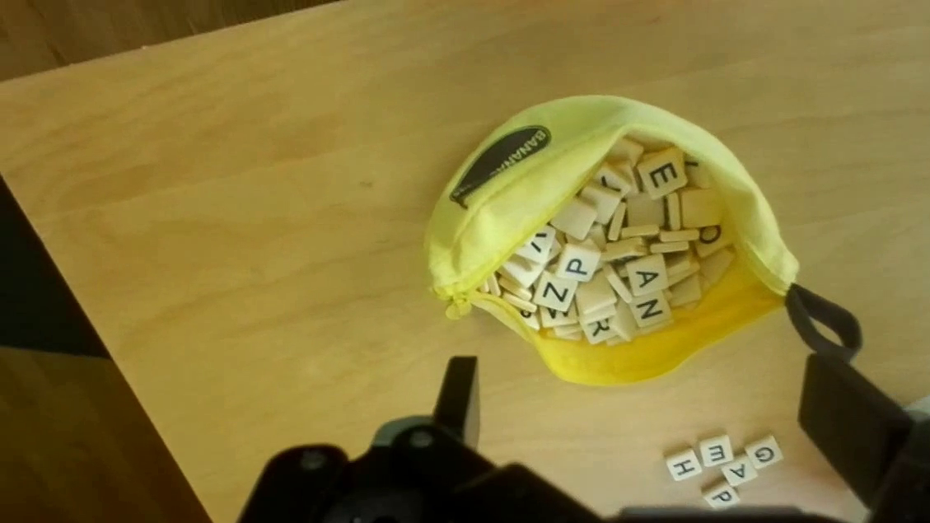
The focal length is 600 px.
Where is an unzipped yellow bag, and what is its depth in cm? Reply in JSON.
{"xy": [487, 222], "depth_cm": 26.4}
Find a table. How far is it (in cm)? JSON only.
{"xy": [248, 247], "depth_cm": 31.6}
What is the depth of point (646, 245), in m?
0.303
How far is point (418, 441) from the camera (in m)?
0.114
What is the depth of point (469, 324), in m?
0.339
